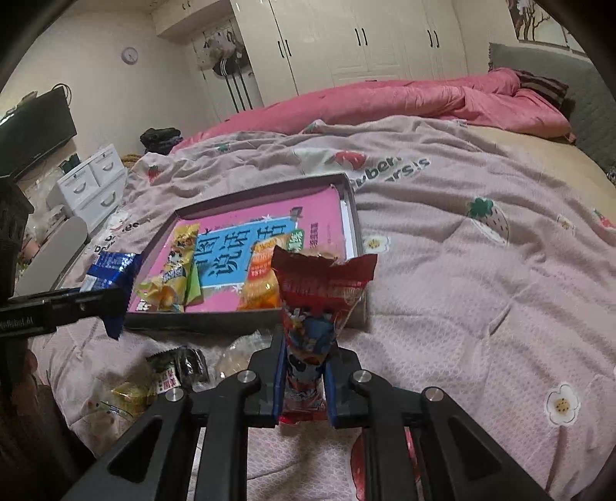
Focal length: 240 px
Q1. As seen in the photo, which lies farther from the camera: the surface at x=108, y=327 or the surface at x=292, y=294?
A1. The surface at x=108, y=327.

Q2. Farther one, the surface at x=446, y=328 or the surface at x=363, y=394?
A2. The surface at x=446, y=328.

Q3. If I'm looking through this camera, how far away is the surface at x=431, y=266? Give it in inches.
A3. 7.8 in.

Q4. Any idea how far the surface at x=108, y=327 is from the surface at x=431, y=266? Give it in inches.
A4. 10.8 in.

